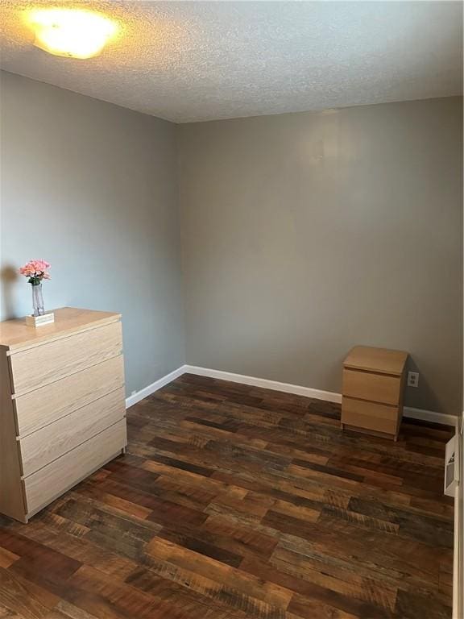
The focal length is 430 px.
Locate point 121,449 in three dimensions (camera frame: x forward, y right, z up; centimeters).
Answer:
(282, -73, -92)

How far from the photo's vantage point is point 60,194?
8.99ft

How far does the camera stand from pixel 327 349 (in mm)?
3512

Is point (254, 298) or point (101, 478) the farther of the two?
point (254, 298)

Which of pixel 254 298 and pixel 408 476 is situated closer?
pixel 408 476

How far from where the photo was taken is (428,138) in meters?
2.90

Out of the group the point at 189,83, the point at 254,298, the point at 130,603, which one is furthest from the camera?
the point at 254,298

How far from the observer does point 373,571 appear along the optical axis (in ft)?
6.27

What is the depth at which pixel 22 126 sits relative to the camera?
2.47 m

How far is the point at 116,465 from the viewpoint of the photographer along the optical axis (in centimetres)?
272

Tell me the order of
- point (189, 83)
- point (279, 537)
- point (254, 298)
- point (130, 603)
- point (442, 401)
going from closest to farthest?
point (130, 603) < point (279, 537) < point (189, 83) < point (442, 401) < point (254, 298)

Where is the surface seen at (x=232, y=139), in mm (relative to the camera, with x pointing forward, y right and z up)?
(3551, 3, 1411)

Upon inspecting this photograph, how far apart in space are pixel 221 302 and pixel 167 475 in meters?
1.70

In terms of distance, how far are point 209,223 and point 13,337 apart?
6.86ft

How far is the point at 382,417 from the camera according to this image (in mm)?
2945

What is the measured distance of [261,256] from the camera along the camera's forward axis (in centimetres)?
363

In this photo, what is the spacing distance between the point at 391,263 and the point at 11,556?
290cm

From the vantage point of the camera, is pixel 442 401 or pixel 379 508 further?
pixel 442 401

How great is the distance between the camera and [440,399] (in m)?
3.15

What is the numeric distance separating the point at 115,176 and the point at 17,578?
249 centimetres

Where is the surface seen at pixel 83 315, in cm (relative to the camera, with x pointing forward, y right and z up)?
(261, -90, -4)

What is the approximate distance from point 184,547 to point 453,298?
2.34m

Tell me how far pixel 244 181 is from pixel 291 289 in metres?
0.98
